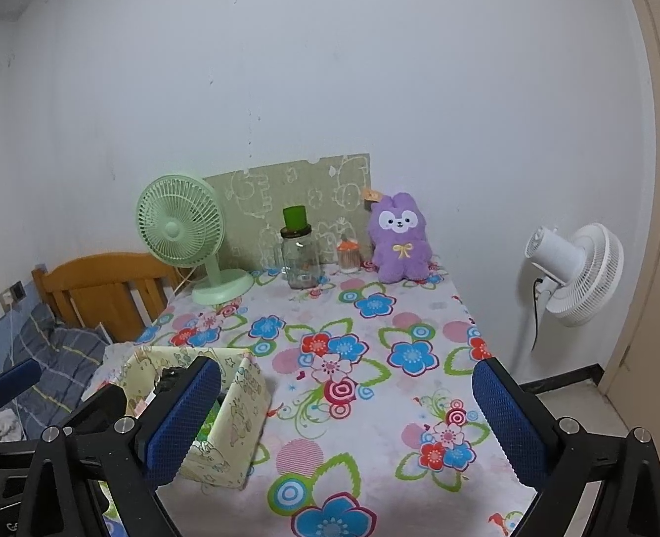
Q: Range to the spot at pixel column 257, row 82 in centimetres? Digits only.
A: 65.5
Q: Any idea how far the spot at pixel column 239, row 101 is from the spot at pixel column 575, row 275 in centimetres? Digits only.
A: 96.7
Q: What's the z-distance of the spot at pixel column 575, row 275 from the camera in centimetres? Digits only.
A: 58.3
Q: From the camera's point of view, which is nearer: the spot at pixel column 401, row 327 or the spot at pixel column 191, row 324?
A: spot at pixel column 401, row 327
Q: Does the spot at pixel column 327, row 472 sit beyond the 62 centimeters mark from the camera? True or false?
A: False.
